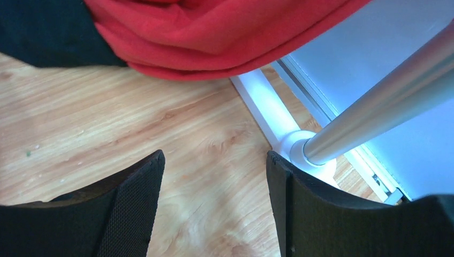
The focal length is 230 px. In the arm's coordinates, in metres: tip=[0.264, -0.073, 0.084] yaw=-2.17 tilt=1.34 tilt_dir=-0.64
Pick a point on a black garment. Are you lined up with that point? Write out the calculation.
Black garment: at (51, 37)
Where the gripper would land if it went straight down: (203, 183)
Error right in the image ≈ -0.145 m
Error up in the image ≈ 0.110 m
Image right, in the arm's axes = (cos(yaw), sin(yaw)) = (cos(-2.17), sin(-2.17)) = (-0.564, -0.826)
Image up, in the arm's axes = (-sin(yaw), cos(yaw)) = (0.826, -0.564)
Move = error right × image right + error up × image up = -0.145 × (-0.564, -0.826) + 0.110 × (0.826, -0.564) = (0.173, 0.058) m
Goal = tip + move = (0.264, -0.073) + (0.173, 0.058) = (0.437, -0.015) m
Length of the move = √(0.173² + 0.058²) = 0.182 m
Lined up (within 0.02 m)? 0.182 ≥ 0.02, so no
